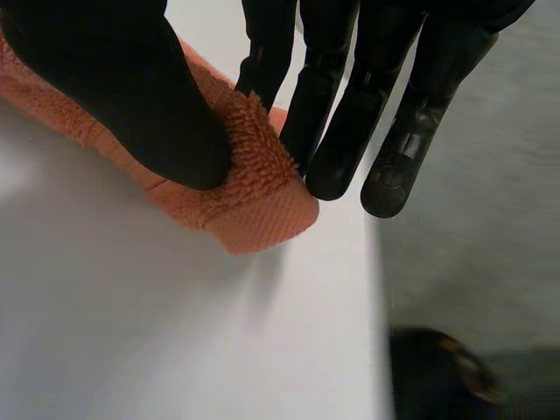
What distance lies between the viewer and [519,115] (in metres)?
0.60

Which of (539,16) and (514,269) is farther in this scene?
(514,269)

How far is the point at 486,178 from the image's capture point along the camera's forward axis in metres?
0.68

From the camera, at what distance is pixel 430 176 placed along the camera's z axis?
70.7 cm

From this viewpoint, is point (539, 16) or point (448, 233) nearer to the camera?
point (539, 16)

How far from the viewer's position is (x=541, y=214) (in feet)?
2.29

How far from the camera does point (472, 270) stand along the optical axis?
834 millimetres

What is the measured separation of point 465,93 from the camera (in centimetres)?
59.9

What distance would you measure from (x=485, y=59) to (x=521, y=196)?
0.29m

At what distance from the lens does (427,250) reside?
2.709ft

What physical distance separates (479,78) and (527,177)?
0.23 meters

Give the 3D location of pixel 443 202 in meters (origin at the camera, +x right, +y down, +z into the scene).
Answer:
(0.356, -0.010, 0.736)

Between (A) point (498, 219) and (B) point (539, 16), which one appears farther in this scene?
(A) point (498, 219)

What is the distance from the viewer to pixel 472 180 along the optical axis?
27.21 inches

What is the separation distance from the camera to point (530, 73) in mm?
557

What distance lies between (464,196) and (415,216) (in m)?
0.11

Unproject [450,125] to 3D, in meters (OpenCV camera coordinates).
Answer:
(0.323, -0.152, 0.638)

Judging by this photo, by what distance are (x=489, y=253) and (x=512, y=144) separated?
0.914 ft

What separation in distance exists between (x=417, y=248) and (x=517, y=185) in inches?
9.80

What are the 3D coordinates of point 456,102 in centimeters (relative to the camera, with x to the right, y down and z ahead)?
(32.0, -18.6, 61.1)

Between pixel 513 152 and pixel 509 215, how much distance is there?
151 millimetres
